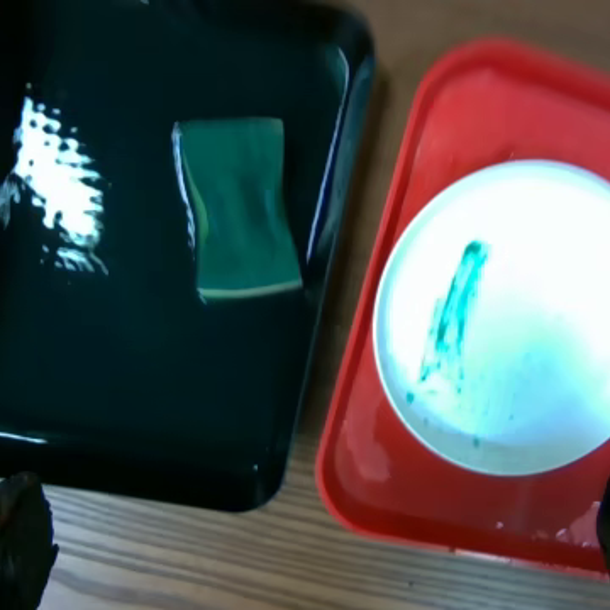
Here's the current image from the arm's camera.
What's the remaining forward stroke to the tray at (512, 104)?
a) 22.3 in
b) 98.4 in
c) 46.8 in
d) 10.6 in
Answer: d
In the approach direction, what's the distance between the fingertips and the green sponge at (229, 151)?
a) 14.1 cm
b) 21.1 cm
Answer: b
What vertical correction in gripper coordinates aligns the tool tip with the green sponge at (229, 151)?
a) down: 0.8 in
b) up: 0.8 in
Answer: b
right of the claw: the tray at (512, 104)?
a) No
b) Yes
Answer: b
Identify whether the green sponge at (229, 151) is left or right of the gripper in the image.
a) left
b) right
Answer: a
